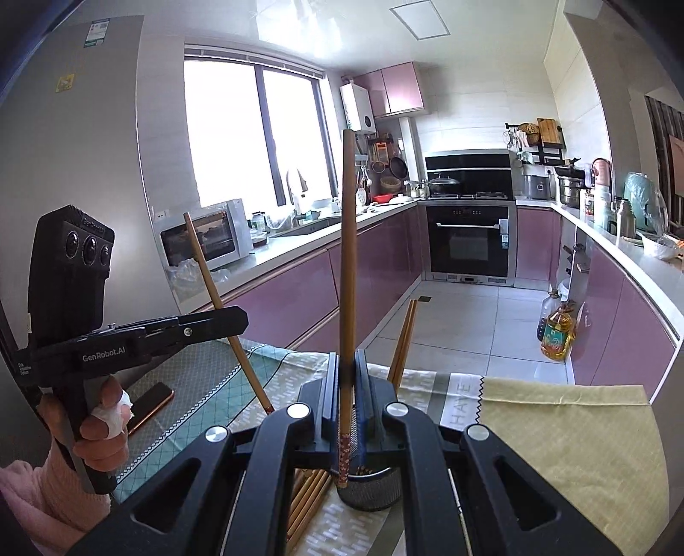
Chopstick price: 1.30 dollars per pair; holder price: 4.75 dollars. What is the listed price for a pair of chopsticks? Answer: A pair of chopsticks is listed at 1.30 dollars.
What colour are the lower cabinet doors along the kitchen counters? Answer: Purple-pink
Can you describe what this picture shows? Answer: A gripper holds a chopstick upright over a cloth-covered table with more chopsticks and a dark holder, while a hand grips another device on the left and a kitchen stretches out behind.
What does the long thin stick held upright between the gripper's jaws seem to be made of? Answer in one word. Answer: Wood
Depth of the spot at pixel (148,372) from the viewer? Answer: 18.3 in.
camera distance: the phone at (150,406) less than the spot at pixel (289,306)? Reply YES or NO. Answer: YES.
